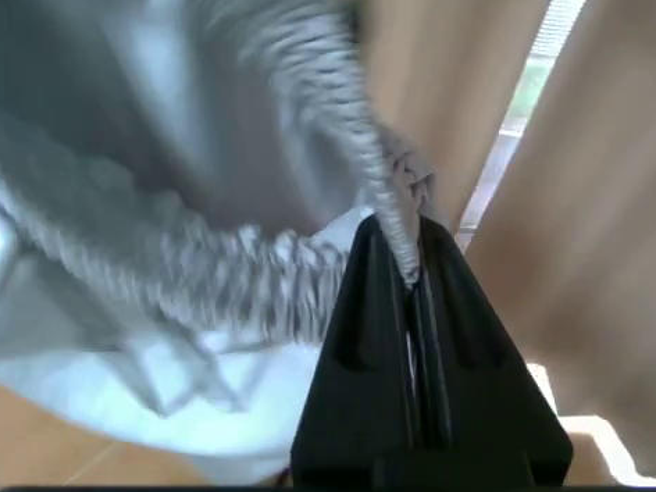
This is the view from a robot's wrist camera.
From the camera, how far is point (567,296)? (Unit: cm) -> Depth: 76.9 centimeters.
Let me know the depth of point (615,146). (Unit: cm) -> About 57.1 centimeters.
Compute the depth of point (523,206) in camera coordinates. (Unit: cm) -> The camera is 72.8 centimeters from point (523,206).
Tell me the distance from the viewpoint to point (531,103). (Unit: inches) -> It's roughly 24.2 inches from the lens.
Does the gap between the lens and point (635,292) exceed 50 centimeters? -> Yep.
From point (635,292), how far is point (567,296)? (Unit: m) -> They're about 0.117 meters apart.
